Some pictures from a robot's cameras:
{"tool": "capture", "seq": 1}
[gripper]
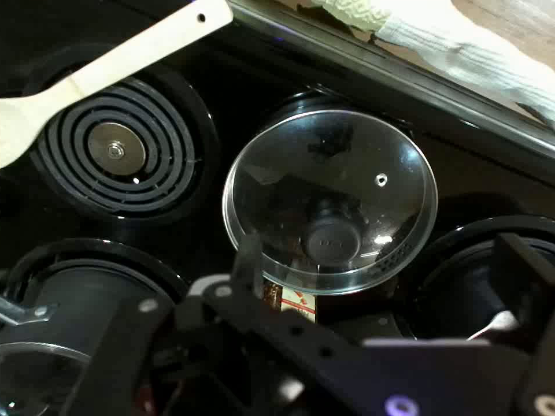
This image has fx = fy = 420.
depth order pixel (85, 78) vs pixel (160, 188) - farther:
pixel (160, 188)
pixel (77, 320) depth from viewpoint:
41.5 centimeters
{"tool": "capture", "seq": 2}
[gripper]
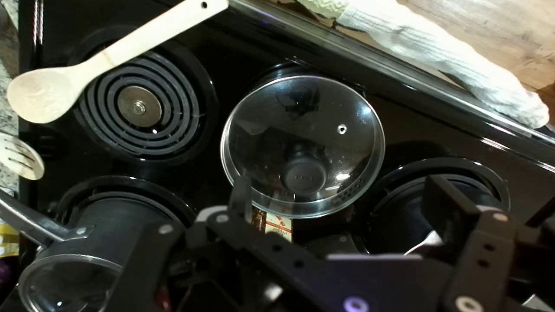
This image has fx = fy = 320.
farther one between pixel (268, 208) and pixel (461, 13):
pixel (461, 13)
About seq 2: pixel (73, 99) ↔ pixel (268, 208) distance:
28.2 centimeters
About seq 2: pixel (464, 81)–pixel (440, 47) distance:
6.3 centimeters
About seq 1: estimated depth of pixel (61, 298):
43.4 centimeters
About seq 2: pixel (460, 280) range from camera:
7.6 centimeters
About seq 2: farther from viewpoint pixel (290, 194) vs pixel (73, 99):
pixel (290, 194)
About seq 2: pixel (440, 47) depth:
42.2 centimeters
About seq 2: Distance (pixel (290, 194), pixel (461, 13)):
110.7 centimeters
